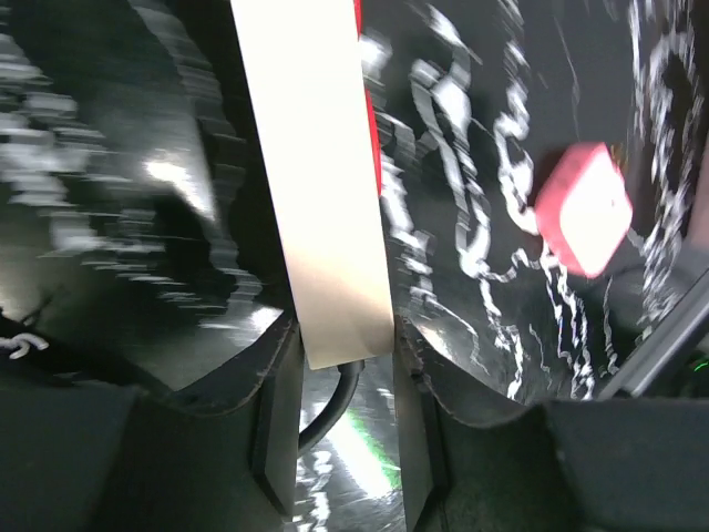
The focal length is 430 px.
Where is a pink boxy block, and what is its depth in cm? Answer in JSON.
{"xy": [584, 210], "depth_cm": 23.3}
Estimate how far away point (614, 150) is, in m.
0.26
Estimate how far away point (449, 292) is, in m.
0.22
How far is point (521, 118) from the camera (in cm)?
21.6
